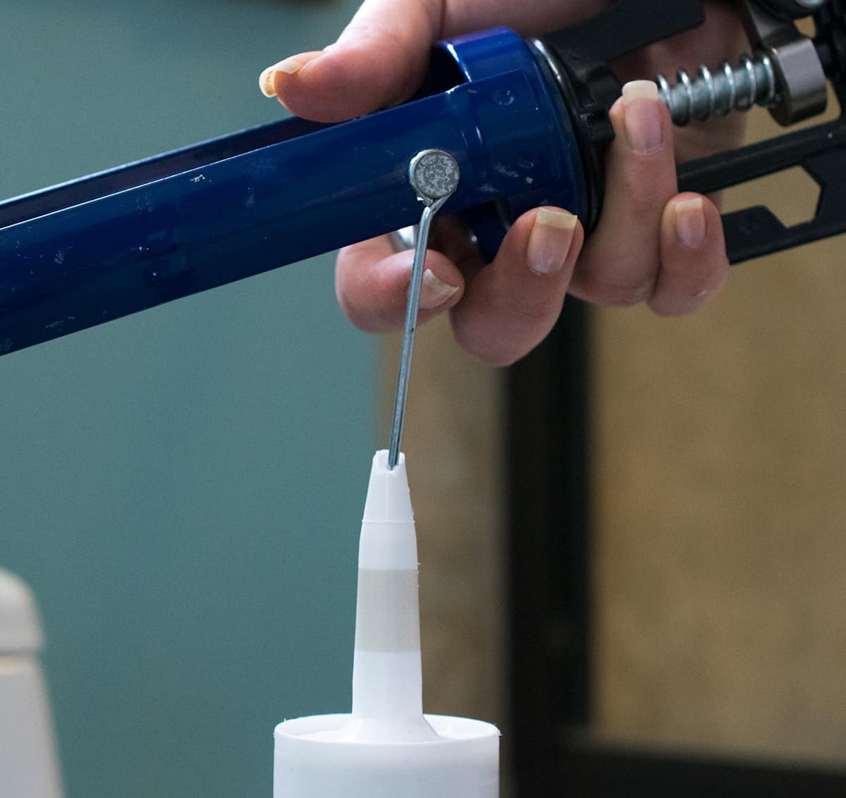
Hey, how wide's the metal puncture wire?
About 0.2 centimetres.
What's the length of the vector from the metal puncture wire at <433, 195> to the white plastic nozzle at <388, 612>?
That's roughly 9.1 centimetres.
Do you know how wide the white plastic nozzle at <388, 612> is?
It measures about 1.3 centimetres.
narrower than 3 centimetres, the metal spring? Return a boolean.
true
The length of the white plastic nozzle at <388, 612> is what?
Around 5.8 centimetres long.
Which of these two is further from the camera: the metal spring, the metal puncture wire?
Looks like the metal spring.
